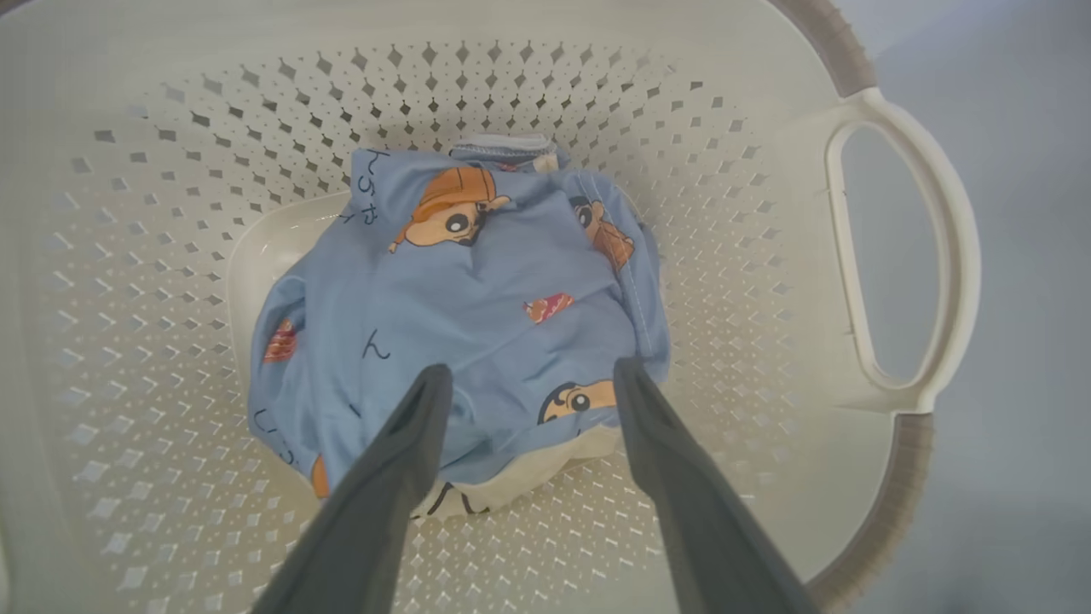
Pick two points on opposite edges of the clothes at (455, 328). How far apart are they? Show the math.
Actual size ≈ 16.5 cm
Edges: (250, 352), (661, 304)
Size in pixels = sqrt((661 - 250)^2 + (352 - 304)^2) = 414 px
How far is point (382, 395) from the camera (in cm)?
14.2
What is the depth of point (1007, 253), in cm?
33.1
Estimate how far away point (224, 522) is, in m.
0.15
